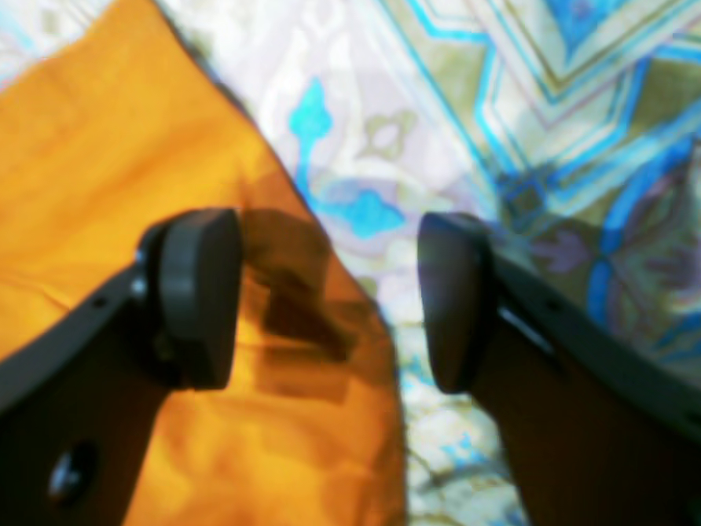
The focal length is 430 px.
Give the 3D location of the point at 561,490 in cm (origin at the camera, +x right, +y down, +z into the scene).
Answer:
(3.4, 3.7, 7.2)

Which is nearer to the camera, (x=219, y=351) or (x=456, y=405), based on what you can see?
(x=219, y=351)

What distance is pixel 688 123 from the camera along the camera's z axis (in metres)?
0.109

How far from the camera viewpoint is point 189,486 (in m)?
0.157

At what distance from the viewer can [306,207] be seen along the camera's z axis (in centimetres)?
12.9

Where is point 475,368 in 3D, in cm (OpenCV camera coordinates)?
(2.6, 2.2, 9.2)

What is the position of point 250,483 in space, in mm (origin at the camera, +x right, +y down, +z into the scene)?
(-36, 79, 151)

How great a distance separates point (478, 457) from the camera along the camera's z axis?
0.441 feet

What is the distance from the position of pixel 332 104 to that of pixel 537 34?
0.054 m

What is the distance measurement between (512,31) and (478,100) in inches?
0.70

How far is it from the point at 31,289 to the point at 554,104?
187 millimetres

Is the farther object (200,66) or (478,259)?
(200,66)

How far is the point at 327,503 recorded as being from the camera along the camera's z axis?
0.477 feet

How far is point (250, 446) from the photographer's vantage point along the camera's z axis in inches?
5.84

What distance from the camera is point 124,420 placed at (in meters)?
0.076

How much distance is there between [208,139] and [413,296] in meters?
0.078

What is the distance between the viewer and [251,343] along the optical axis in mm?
141

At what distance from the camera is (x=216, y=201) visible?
134 mm

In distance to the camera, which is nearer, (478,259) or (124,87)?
(478,259)

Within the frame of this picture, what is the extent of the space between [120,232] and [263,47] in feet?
0.253
